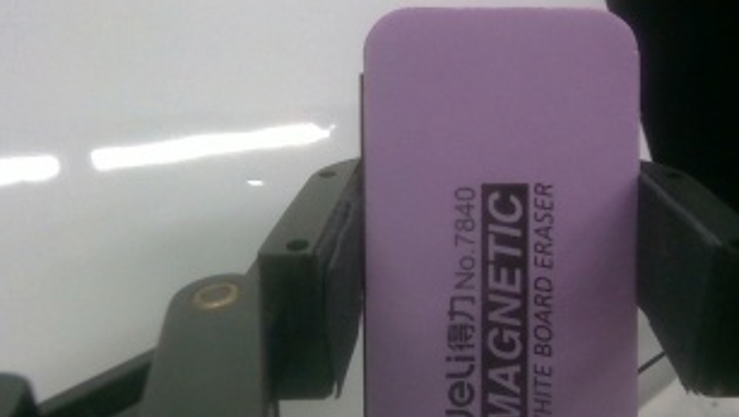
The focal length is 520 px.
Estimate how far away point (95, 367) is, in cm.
13.1
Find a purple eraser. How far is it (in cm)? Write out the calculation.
Location: (504, 92)
Edges: (367, 232), (634, 232)
Apparent span = 634 - 367 = 267 px
Real span ≈ 4.4 cm
Distance from the camera = focal length × real span / apparent span = 520 × 4.4 / 267 = 8.6 cm
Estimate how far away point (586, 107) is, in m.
0.088
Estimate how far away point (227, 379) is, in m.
0.054
